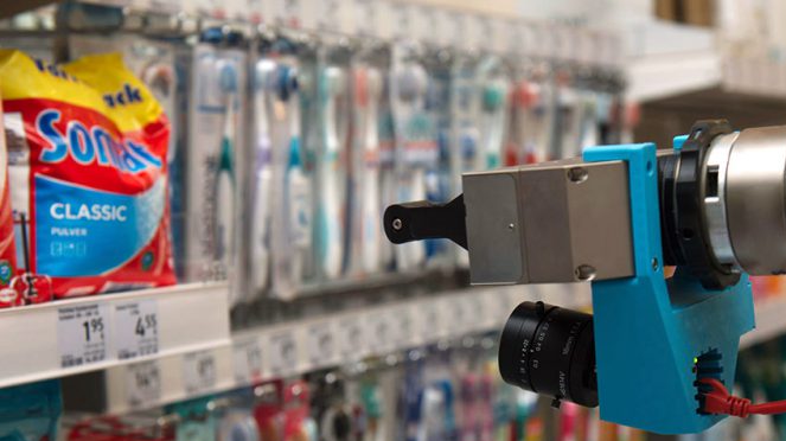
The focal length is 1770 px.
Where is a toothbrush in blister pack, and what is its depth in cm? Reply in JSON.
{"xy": [213, 158], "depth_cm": 154.6}
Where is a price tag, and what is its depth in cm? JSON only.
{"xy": [82, 334], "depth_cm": 124.3}
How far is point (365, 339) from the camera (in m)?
1.75
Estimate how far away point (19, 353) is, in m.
1.20
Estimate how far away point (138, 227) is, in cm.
132.1
